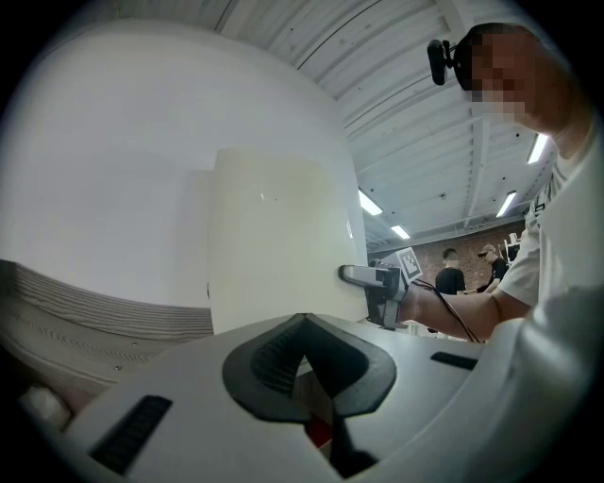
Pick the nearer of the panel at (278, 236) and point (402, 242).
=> The panel at (278, 236).
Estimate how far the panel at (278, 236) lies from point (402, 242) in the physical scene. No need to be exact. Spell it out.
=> Five hundred fifty-five centimetres.
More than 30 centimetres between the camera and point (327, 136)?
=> Yep.
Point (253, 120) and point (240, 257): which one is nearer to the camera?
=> Point (240, 257).
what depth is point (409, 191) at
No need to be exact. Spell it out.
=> Two hundred twenty-three centimetres.
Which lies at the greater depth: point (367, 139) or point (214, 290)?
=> Point (367, 139).
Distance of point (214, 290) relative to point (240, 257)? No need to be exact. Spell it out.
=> Five centimetres.
